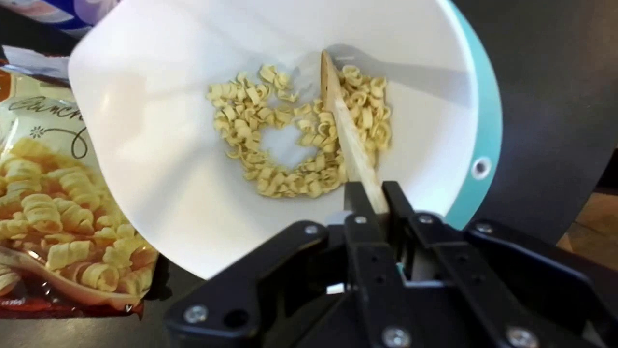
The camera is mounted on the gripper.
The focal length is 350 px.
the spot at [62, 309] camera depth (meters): 0.403
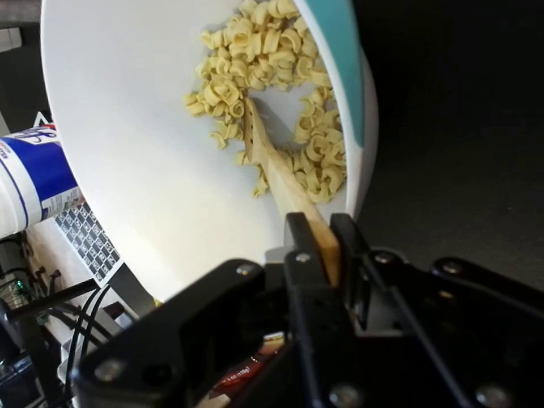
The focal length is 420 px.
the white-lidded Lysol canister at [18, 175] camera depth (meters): 0.431
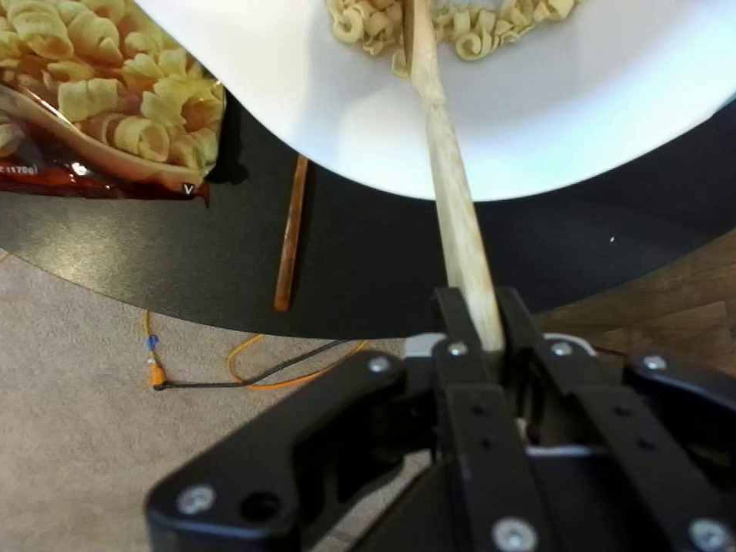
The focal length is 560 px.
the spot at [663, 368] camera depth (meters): 0.116
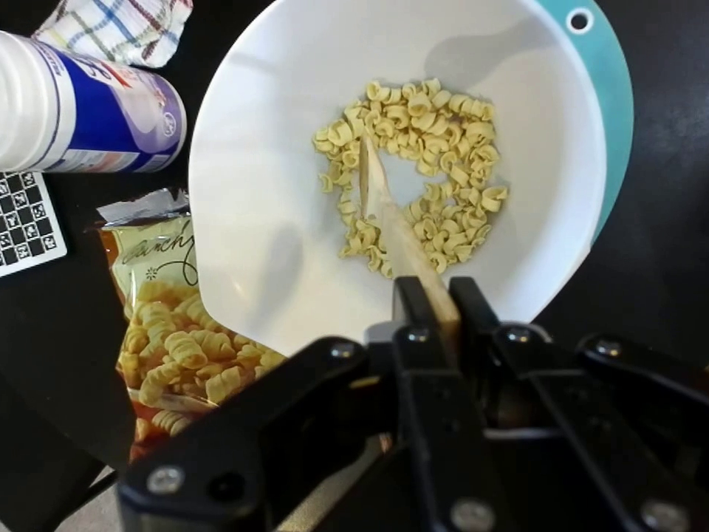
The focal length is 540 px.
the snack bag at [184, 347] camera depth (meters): 0.543
